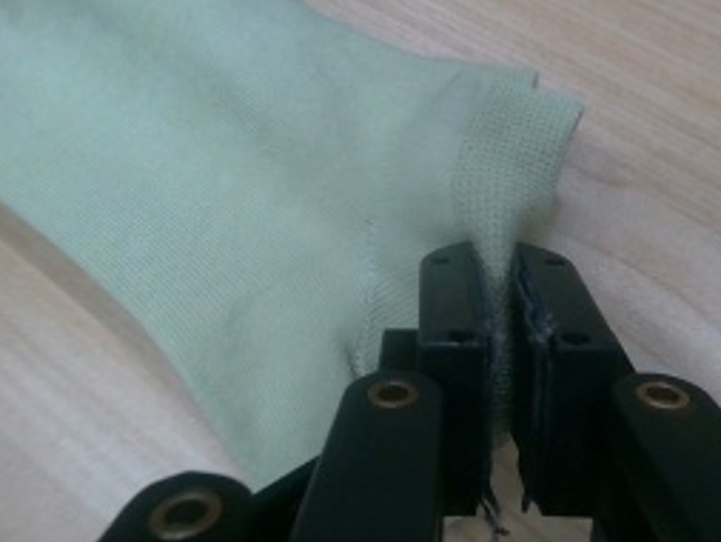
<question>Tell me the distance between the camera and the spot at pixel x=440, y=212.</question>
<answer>106 mm.</answer>
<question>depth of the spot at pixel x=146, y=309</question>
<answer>125 mm.</answer>
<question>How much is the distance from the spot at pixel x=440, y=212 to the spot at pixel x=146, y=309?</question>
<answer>61 mm.</answer>
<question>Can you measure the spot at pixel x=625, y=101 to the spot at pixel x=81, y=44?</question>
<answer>130 mm.</answer>
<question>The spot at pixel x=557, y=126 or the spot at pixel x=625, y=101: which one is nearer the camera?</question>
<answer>The spot at pixel x=557, y=126.</answer>
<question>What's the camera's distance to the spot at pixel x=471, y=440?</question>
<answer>75 mm.</answer>
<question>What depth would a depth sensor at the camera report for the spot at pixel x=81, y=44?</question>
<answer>155 mm.</answer>
